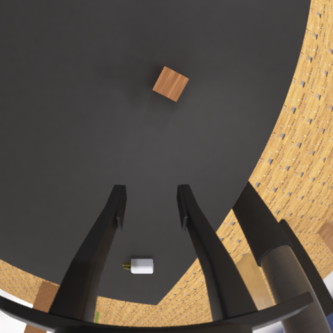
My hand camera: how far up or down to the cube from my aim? Up by 63 millimeters
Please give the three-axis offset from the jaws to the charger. Left by 24 millimeters, down by 231 millimeters, forward by 82 millimeters
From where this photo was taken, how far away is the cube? 165 millimeters
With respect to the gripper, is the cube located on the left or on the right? Right
